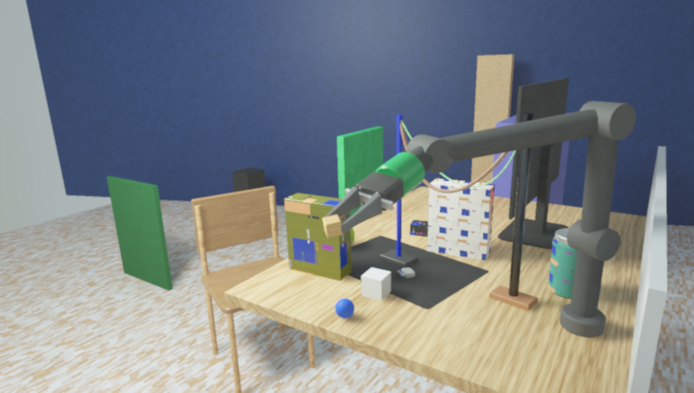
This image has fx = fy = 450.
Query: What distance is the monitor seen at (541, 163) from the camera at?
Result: approx. 134.9 cm
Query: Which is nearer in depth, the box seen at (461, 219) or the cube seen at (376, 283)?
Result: the cube
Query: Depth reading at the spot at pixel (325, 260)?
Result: approx. 116.6 cm
